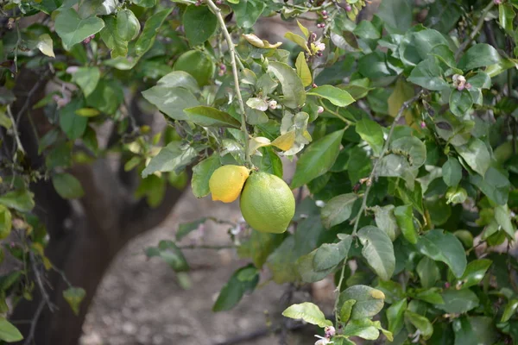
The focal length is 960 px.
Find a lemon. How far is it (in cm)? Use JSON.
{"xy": [267, 203], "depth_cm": 98.3}
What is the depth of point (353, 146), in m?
1.284
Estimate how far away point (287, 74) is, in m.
1.014
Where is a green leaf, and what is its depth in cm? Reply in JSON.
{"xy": [317, 159], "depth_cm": 119.3}
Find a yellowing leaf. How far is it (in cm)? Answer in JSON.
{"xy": [260, 41], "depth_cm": 105.2}
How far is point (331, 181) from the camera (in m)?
1.331
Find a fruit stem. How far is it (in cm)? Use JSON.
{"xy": [369, 190], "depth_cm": 116.9}
